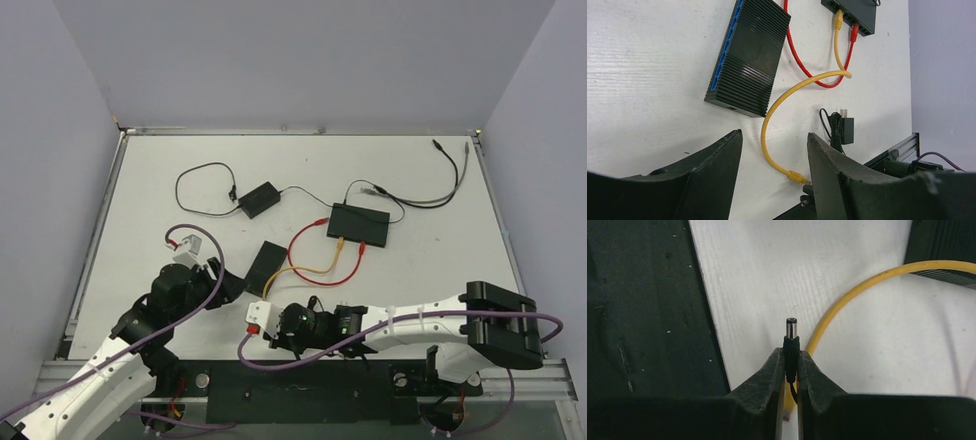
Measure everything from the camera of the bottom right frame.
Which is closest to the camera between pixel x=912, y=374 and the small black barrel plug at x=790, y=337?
the small black barrel plug at x=790, y=337

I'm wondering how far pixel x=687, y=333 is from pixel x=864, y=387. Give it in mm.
140 millimeters

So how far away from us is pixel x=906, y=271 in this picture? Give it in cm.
17.3 centimeters

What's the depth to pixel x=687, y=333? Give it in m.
0.181 meters

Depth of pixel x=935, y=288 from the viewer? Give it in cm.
19.4 centimeters

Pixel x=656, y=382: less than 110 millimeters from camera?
no

